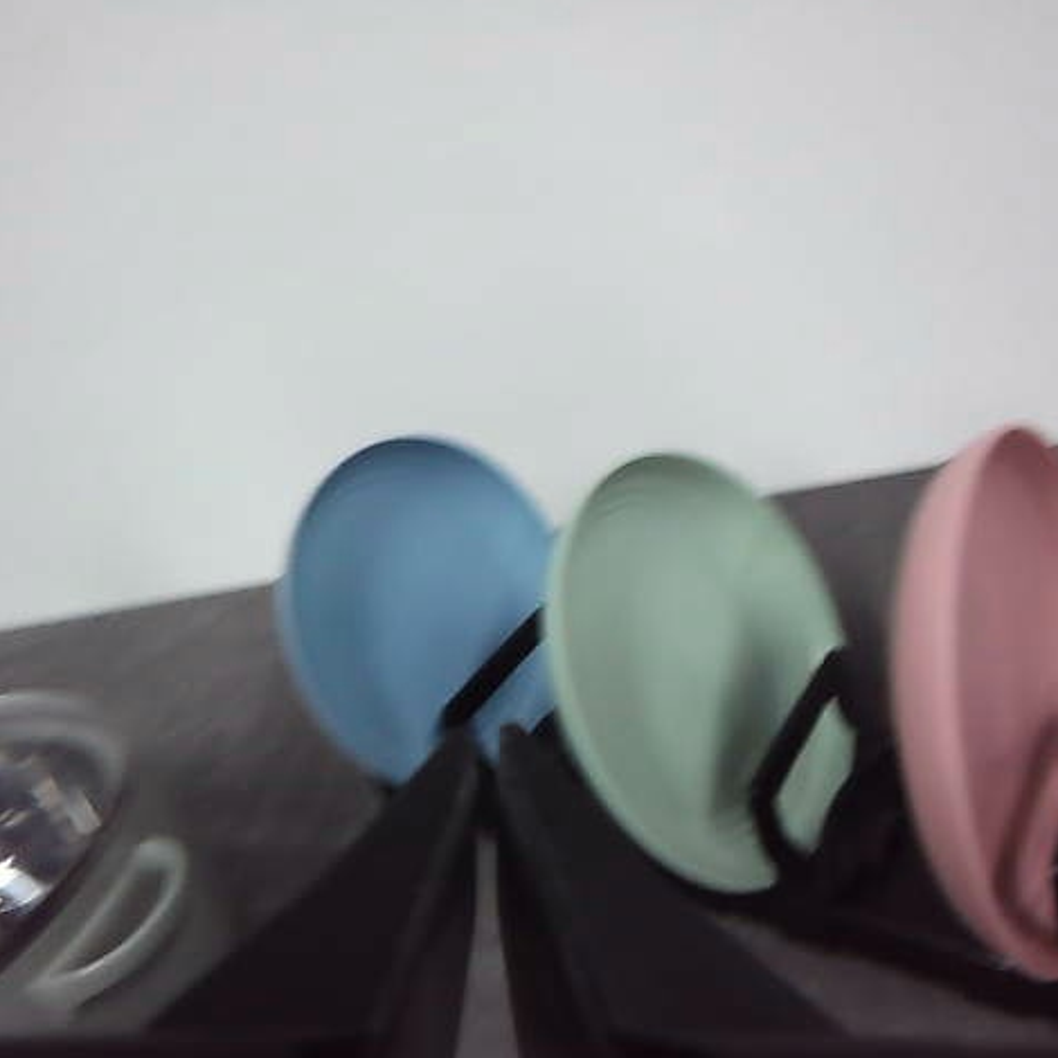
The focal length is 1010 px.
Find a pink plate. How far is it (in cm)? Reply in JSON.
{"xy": [1007, 631], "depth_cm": 41.3}
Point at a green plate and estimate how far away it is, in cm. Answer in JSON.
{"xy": [692, 622], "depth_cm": 49.9}
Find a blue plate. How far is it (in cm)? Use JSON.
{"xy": [422, 548], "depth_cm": 58.6}
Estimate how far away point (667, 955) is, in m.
0.076
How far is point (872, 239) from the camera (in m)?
0.695
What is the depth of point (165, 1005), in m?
0.410
